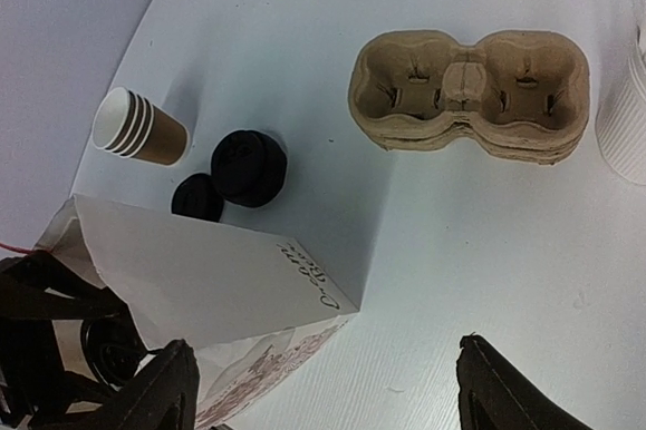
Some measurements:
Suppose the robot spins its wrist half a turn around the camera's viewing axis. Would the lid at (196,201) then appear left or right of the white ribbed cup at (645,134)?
right
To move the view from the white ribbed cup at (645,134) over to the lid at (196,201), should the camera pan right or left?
left
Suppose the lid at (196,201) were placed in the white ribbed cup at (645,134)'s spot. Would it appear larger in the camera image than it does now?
yes
